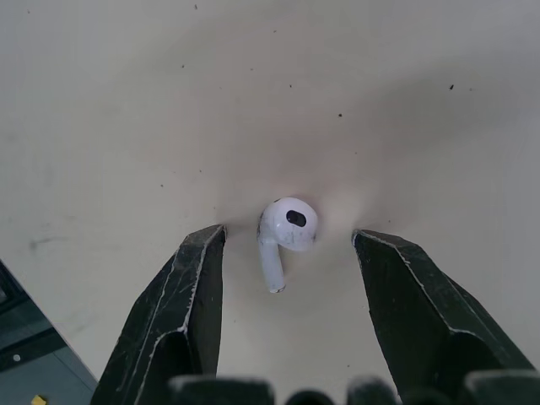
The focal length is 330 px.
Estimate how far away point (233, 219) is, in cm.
10.8
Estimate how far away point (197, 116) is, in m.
0.100
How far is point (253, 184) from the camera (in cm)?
10.5
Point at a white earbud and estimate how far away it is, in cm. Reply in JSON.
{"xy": [287, 223], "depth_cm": 9.3}
